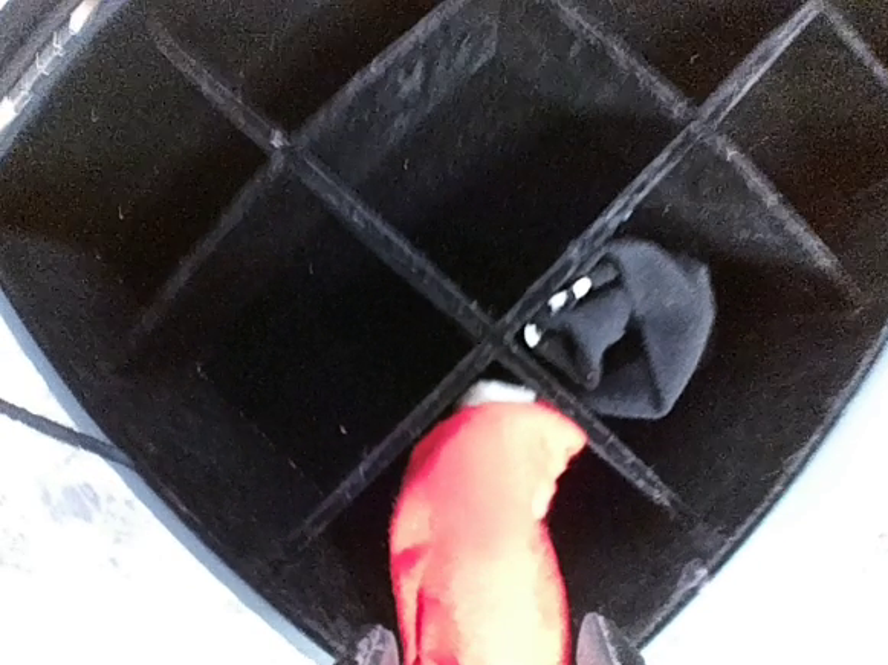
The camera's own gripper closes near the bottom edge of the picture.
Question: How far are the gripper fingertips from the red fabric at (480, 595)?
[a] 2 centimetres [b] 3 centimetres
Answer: [b]

